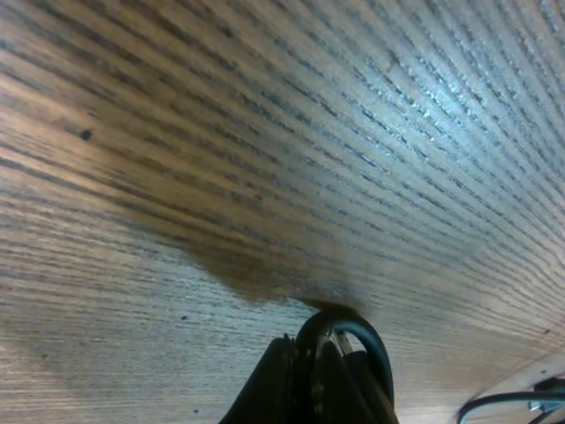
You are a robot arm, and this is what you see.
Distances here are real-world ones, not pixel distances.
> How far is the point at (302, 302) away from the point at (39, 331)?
5.6 cm
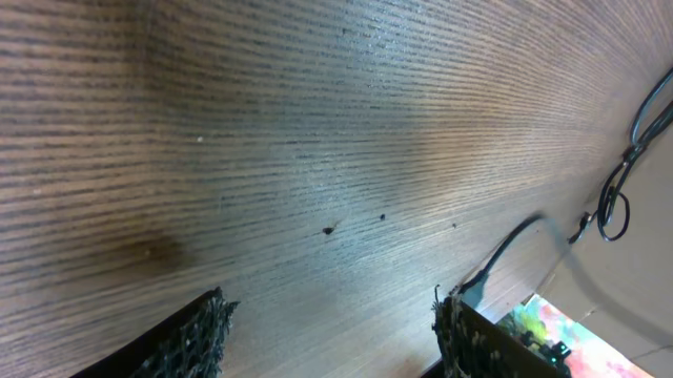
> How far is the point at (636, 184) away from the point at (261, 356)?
85.4 cm
